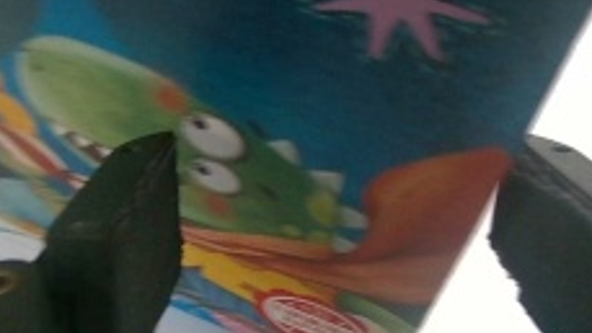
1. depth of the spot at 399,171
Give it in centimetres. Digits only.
8.6
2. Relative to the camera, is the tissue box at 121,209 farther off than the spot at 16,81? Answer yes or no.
No tissue box visible
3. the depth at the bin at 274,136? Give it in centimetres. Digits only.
Bin not visible
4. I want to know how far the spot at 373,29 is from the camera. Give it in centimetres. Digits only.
6.8
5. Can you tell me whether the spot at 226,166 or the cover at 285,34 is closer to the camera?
cover at 285,34
